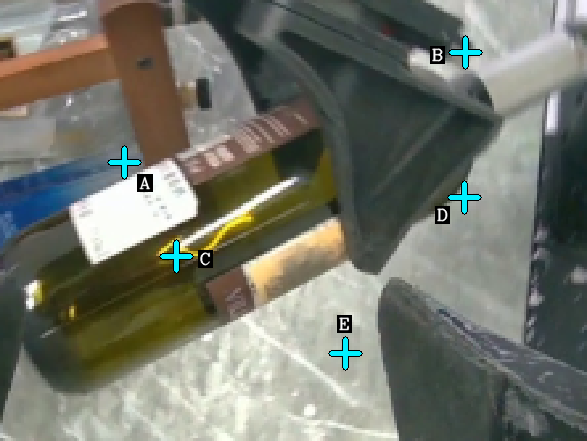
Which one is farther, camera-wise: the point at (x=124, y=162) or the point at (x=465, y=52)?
The point at (x=124, y=162).

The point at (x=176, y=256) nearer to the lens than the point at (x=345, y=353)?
Yes.

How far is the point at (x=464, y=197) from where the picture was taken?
Approx. 55.3 centimetres.

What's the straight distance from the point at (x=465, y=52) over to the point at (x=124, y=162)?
Approx. 29.3 centimetres.

